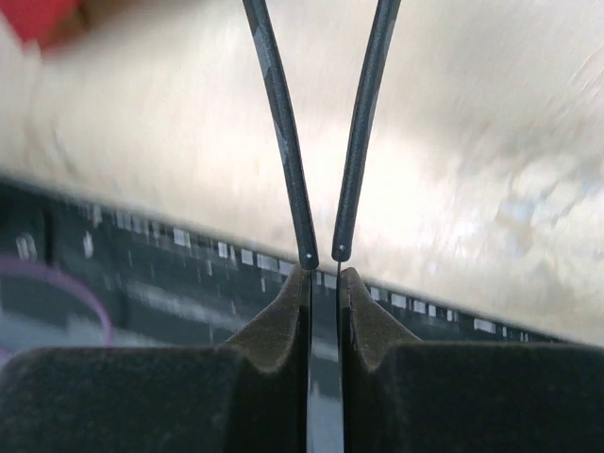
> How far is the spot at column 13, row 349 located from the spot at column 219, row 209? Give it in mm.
267 millimeters
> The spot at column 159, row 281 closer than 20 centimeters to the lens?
no
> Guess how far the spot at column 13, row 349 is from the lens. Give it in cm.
41.1 centimeters
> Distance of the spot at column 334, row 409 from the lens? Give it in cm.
35.5 centimeters
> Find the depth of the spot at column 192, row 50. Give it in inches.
11.4 inches
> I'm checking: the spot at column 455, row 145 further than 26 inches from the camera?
no
